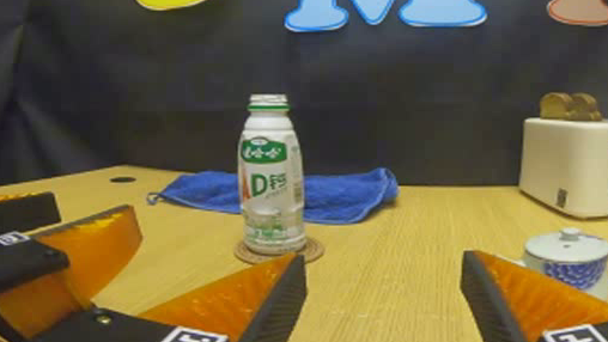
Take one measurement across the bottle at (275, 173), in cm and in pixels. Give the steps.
Actual size ~ 6.3 cm
Edges: (237, 176), (302, 171)
Size in pixels = sqrt((302 - 237)**2 + (176 - 171)**2) = 65 px
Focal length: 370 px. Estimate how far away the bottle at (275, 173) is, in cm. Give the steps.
Distance = focal length * actual size / size in pixels = 370 * 6.3 / 65 = 35.9 cm
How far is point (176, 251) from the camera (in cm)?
36.5
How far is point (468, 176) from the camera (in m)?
0.664
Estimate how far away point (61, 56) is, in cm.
62.8
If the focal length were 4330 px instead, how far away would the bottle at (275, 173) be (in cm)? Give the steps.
Distance = focal length * actual size / size in pixels = 4330 * 6.3 / 65 = 419.7 cm
